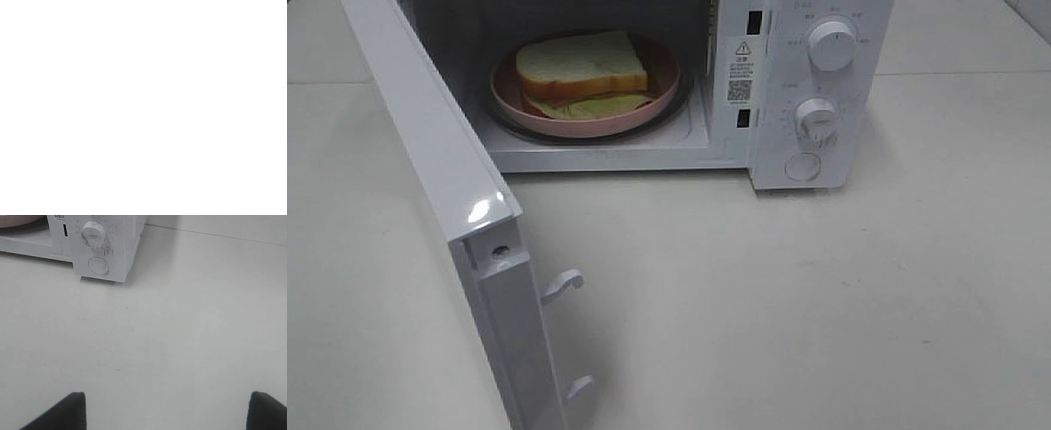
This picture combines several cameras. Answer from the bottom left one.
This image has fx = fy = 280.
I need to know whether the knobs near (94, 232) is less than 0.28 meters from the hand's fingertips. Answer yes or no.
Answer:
no
